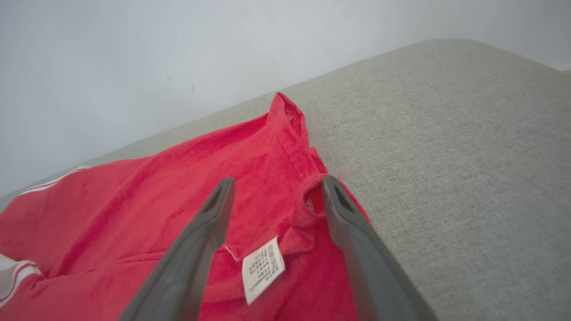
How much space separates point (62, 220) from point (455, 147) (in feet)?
1.26

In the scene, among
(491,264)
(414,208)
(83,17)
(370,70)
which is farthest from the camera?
(83,17)

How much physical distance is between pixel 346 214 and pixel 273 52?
442 mm

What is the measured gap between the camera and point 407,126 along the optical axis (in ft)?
0.63

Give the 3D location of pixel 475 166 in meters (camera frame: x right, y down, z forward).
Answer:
(0.133, -0.007, 0.151)

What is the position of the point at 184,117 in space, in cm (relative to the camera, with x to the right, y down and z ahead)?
(-23.2, -13.5, 49.6)

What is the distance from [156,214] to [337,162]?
0.546ft

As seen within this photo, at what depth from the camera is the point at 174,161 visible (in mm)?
242

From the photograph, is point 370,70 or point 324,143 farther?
point 370,70

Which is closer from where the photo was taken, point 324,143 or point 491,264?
point 491,264

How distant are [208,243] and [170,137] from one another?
28.7cm

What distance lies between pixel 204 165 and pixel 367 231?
0.19 m

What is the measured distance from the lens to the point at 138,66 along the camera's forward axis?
16.32 inches

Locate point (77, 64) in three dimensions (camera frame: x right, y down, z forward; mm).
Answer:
(-394, -212, 395)

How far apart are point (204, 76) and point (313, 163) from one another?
1.256 feet

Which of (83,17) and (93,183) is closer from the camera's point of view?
(93,183)

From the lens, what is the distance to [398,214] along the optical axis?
142 millimetres

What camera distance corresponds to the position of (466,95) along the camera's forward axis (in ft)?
0.67

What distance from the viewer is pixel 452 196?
140mm

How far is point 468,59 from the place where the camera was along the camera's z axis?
25.5cm

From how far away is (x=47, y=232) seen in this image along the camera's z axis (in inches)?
8.71

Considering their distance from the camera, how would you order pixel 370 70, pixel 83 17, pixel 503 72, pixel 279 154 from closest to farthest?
1. pixel 279 154
2. pixel 503 72
3. pixel 370 70
4. pixel 83 17

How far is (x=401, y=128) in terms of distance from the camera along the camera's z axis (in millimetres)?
194
